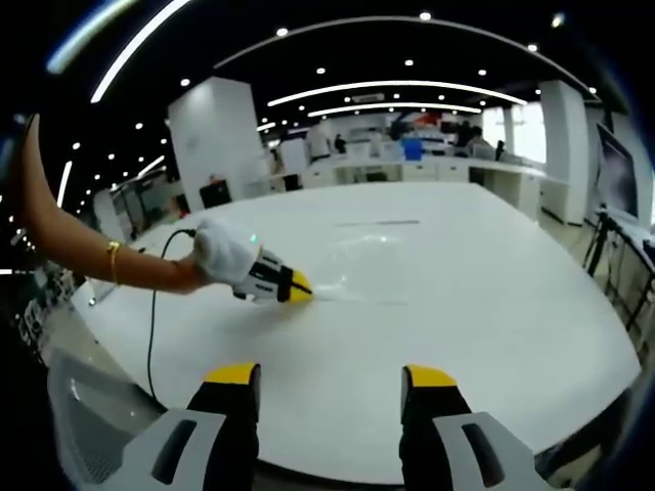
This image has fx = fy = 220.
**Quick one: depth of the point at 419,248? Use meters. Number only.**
0.45

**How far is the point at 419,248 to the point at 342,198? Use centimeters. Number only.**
52

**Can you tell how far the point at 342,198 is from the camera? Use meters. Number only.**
0.89

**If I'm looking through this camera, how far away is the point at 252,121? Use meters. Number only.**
2.37

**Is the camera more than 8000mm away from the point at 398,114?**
No

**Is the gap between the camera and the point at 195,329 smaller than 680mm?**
Yes

